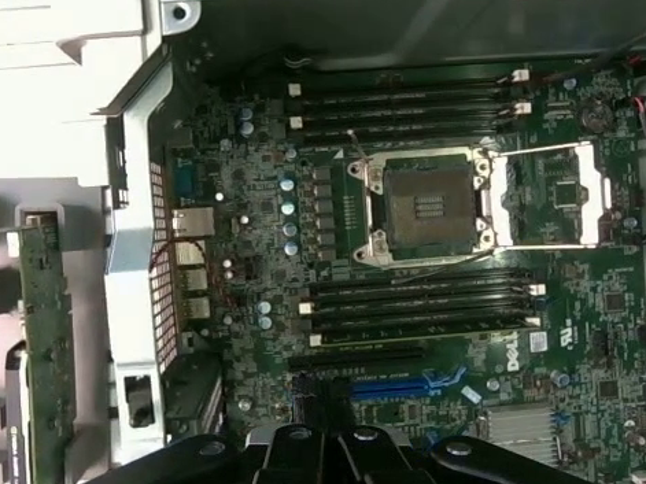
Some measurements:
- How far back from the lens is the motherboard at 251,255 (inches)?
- Close to 13.6 in.
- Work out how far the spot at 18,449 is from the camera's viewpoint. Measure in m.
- Estimated at 0.284 m.
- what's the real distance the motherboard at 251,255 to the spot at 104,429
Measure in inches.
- approx 6.3 in
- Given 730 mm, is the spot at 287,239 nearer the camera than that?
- yep
